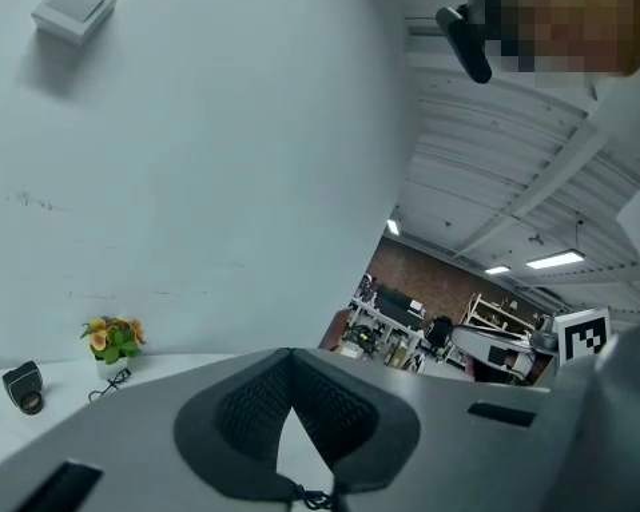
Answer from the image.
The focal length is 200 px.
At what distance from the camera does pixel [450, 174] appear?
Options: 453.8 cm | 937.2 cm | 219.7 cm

219.7 cm

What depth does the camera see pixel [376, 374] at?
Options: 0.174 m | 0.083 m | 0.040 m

0.083 m

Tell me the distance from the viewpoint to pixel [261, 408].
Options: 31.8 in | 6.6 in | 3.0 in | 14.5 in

3.0 in

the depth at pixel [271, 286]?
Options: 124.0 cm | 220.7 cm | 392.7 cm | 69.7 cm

69.7 cm

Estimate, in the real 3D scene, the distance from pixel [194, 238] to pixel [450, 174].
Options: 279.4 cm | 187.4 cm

279.4 cm

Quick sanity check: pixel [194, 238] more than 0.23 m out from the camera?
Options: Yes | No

Yes

